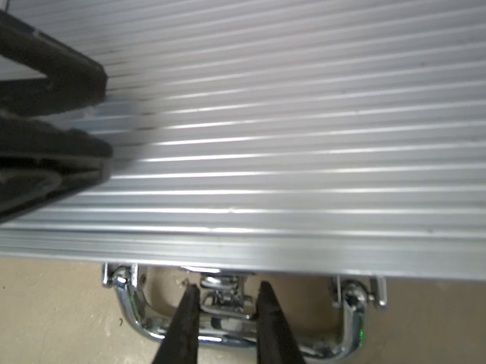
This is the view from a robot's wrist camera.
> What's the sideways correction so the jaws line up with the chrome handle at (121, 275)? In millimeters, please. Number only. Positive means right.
-51
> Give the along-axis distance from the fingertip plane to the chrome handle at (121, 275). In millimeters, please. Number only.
25
